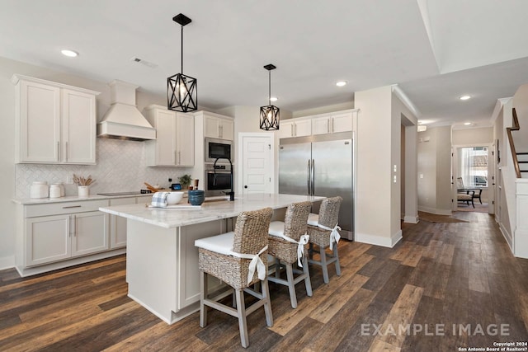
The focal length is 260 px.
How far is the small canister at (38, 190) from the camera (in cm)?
331.8
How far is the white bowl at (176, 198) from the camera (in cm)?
242.4
